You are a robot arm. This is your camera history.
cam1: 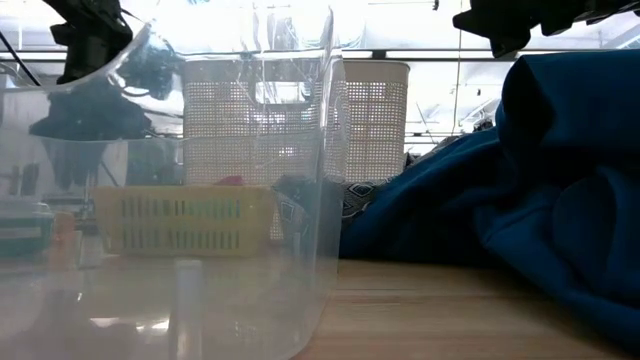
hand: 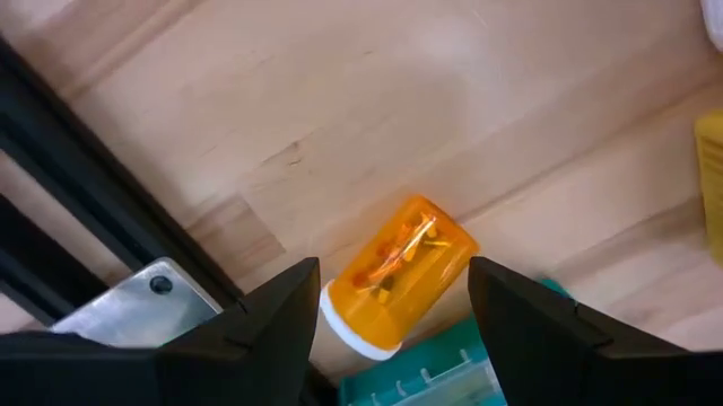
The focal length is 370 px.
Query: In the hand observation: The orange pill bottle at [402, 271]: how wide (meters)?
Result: ~0.044 meters
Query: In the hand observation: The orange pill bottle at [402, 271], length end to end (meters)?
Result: ~0.074 meters
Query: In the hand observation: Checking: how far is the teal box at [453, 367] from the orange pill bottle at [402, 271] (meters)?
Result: ~0.054 meters
